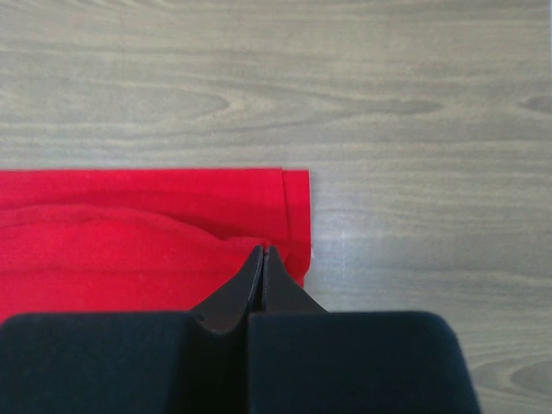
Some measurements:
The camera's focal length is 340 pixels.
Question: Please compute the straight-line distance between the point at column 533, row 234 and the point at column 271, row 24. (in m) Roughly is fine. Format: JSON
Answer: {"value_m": 0.21}

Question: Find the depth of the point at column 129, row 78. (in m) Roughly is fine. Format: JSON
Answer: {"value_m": 0.22}

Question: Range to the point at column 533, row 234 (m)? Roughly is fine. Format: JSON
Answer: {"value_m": 0.20}

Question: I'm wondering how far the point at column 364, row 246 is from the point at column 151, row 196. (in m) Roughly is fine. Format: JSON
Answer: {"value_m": 0.13}

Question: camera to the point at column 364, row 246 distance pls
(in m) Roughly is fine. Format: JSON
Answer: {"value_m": 0.21}

